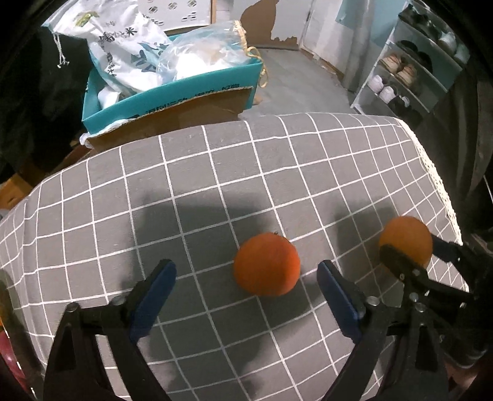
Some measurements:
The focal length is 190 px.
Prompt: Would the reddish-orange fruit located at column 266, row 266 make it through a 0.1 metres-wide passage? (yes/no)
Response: yes

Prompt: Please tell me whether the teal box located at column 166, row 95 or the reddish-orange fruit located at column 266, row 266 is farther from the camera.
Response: the teal box

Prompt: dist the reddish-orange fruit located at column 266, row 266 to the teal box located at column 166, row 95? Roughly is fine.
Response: 0.30 metres

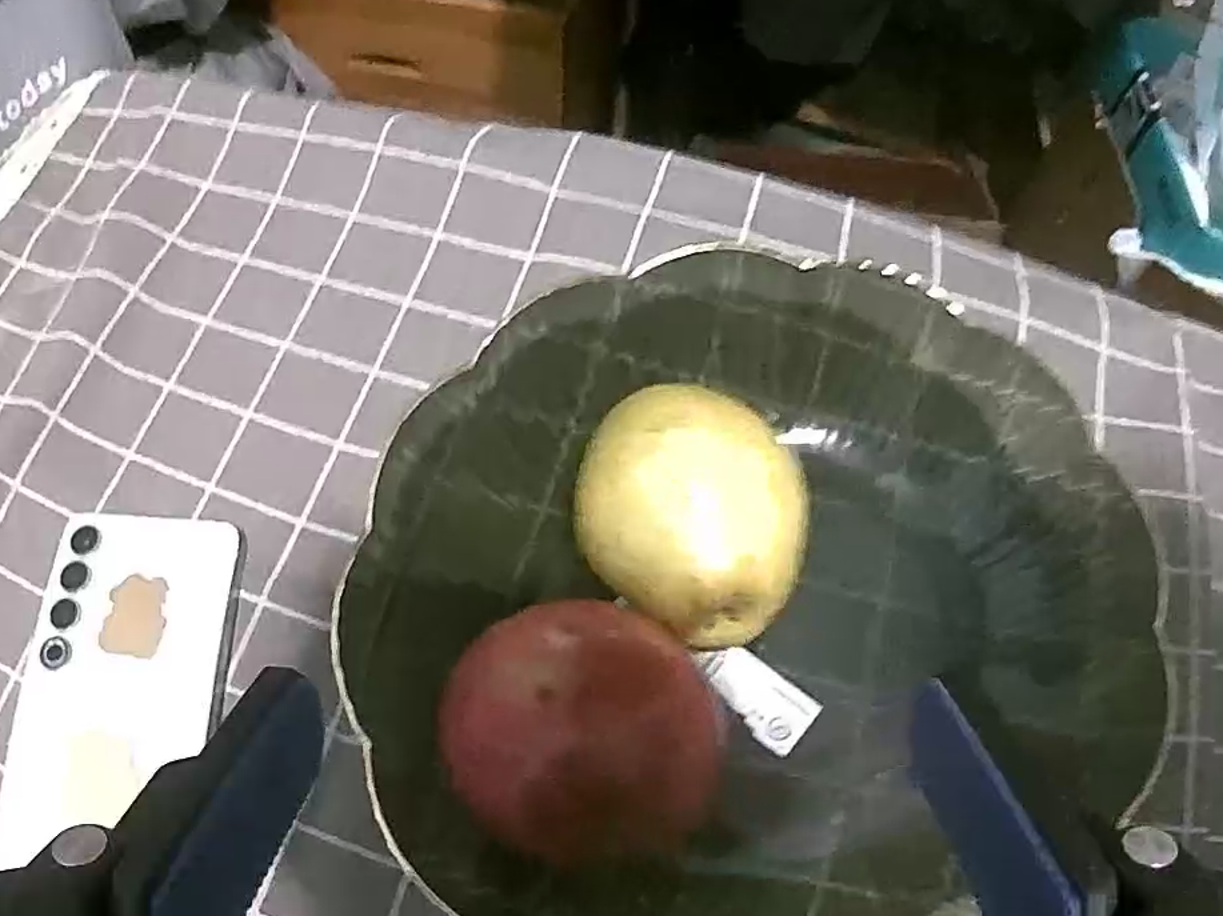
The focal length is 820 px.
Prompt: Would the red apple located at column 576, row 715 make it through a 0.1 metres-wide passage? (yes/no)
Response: yes

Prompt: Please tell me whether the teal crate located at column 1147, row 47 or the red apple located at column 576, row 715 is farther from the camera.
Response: the teal crate

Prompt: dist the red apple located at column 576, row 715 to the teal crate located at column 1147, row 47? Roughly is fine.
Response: 0.65 metres

